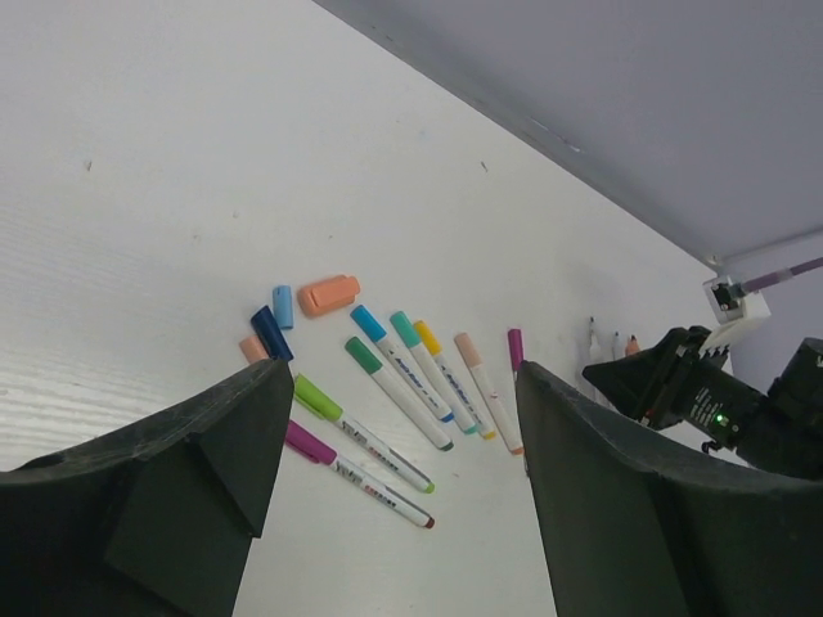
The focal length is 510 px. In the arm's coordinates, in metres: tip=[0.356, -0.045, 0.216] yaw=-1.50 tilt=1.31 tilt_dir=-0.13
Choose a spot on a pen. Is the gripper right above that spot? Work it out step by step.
Pen: at (301, 440)
Going straight down, the gripper lands at: (204, 432)
Offset right in the picture ≈ 0.060 m
Offset up in the picture ≈ -0.001 m
Picture right, in the arm's axes = (cos(yaw), sin(yaw)) = (cos(-1.50), sin(-1.50)) = (0.071, -0.997)
Picture up, in the arm's axes = (-sin(yaw), cos(yaw)) = (0.997, 0.071)
Move = offset right × picture right + offset up × picture up = 0.060 × (0.071, -0.997) + (-0.001) × (0.997, 0.071) = (0.003, -0.060) m
Goal = tip + move = (0.356, -0.045) + (0.003, -0.060) = (0.359, -0.105) m
Distance to move = √(0.003² + (-0.060)²) = 0.060 m
Lined up (within 0.02 m)? 0.060 ≥ 0.02, so no
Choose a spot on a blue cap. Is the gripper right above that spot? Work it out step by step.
Blue cap: at (361, 315)
Going straight down, the gripper lands at: (204, 432)
Offset right in the picture ≈ 0.102 m
Offset up in the picture ≈ 0.097 m
Picture right, in the arm's axes = (cos(yaw), sin(yaw)) = (cos(-1.50), sin(-1.50)) = (0.071, -0.997)
Picture up, in the arm's axes = (-sin(yaw), cos(yaw)) = (0.997, 0.071)
Move = offset right × picture right + offset up × picture up = 0.102 × (0.071, -0.997) + 0.097 × (0.997, 0.071) = (0.104, -0.095) m
Goal = tip + move = (0.356, -0.045) + (0.104, -0.095) = (0.460, -0.140) m
Distance to move = √(0.104² + (-0.095)²) = 0.141 m
Lined up (within 0.02 m)? 0.141 ≥ 0.02, so no
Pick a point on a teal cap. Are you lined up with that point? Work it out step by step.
Teal cap: at (409, 337)
Going straight down, the gripper lands at: (204, 432)
Offset right in the picture ≈ 0.149 m
Offset up in the picture ≈ 0.088 m
Picture right, in the arm's axes = (cos(yaw), sin(yaw)) = (cos(-1.50), sin(-1.50)) = (0.071, -0.997)
Picture up, in the arm's axes = (-sin(yaw), cos(yaw)) = (0.997, 0.071)
Move = offset right × picture right + offset up × picture up = 0.149 × (0.071, -0.997) + 0.088 × (0.997, 0.071) = (0.098, -0.142) m
Goal = tip + move = (0.356, -0.045) + (0.098, -0.142) = (0.454, -0.187) m
Distance to move = √(0.098² + (-0.142)²) = 0.173 m
Lined up (within 0.02 m)? 0.173 ≥ 0.02, so no
